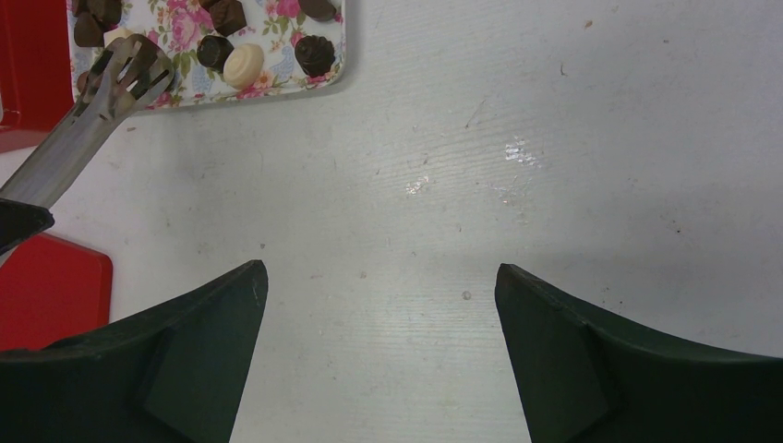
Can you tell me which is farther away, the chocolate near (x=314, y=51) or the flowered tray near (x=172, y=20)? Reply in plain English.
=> Checking the chocolate near (x=314, y=51) against the flowered tray near (x=172, y=20), the farther from the camera turns out to be the flowered tray.
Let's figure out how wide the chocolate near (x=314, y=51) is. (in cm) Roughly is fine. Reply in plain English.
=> The real-world width of the chocolate near (x=314, y=51) is close to 3 centimeters.
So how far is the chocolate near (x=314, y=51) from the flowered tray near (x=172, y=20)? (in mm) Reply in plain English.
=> From the chocolate near (x=314, y=51) to the flowered tray near (x=172, y=20) it is 157 millimeters.
